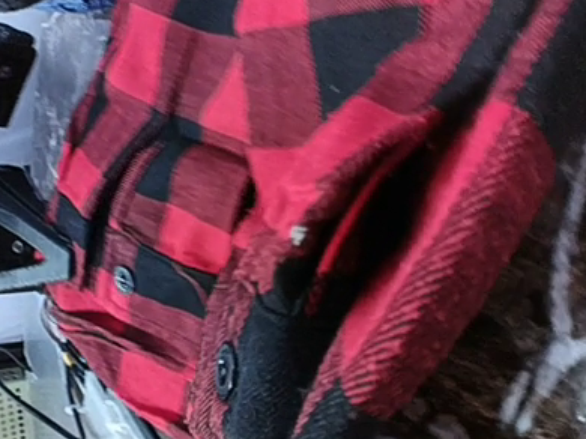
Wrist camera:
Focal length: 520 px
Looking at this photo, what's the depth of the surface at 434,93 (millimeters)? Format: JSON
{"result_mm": 100}

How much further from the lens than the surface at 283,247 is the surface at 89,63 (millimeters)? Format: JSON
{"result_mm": 280}

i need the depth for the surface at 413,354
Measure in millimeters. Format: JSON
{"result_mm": 72}

